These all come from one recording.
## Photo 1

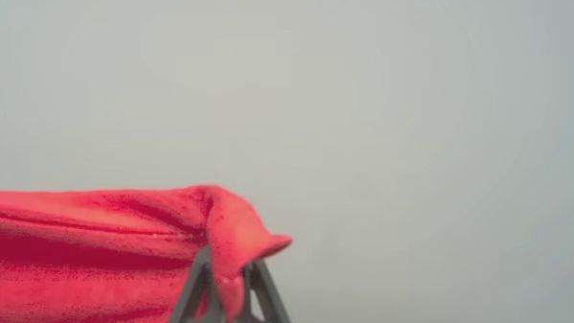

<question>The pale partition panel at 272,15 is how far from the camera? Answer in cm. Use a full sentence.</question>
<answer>Along the camera's viewing axis, the pale partition panel at 272,15 is 48.7 centimetres out.</answer>
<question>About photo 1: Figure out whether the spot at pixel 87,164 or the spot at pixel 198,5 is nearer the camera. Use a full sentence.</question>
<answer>Comparing how far the spot at pixel 198,5 and the spot at pixel 87,164 are from the camera, the nearer is the spot at pixel 198,5.</answer>
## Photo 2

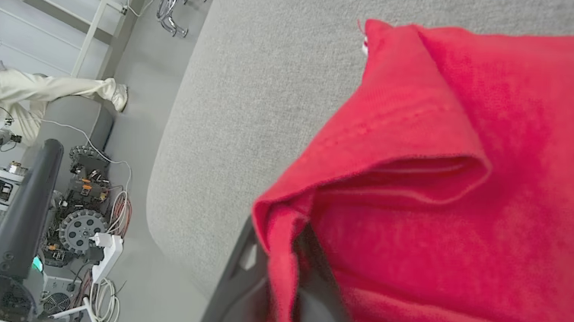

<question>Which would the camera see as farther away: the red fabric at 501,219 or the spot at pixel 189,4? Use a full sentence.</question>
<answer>Ranking the red fabric at 501,219 and the spot at pixel 189,4 by depth, the farther comes out as the spot at pixel 189,4.</answer>
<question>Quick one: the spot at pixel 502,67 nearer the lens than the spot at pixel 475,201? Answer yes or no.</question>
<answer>no</answer>
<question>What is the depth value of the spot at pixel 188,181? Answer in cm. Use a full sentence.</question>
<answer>From the viewpoint of this photo, the spot at pixel 188,181 is 39.2 centimetres away.</answer>
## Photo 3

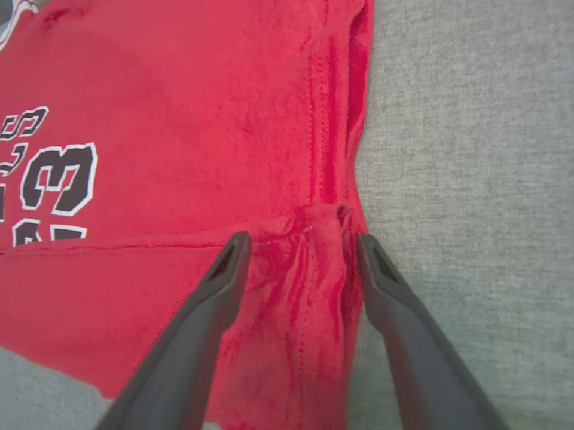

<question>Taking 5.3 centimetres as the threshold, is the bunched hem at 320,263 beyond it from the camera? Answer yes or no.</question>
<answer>yes</answer>
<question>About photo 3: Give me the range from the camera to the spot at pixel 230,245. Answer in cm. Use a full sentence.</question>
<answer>From the look of it, the spot at pixel 230,245 is 9.8 centimetres from the camera.</answer>
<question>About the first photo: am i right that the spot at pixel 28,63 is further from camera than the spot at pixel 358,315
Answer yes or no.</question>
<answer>no</answer>
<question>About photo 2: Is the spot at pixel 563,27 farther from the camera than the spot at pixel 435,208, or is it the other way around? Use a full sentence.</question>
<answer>Out of the spot at pixel 563,27 and the spot at pixel 435,208, the one further from the camera is the spot at pixel 563,27.</answer>
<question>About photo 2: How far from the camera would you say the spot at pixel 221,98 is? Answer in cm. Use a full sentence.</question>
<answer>From where the picture was taken, the spot at pixel 221,98 is about 38.0 centimetres away.</answer>
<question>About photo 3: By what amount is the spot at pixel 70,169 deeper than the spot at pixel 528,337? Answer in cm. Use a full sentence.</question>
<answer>Along the optical axis, the spot at pixel 70,169 is offset behind the spot at pixel 528,337 by 9.3 centimetres.</answer>
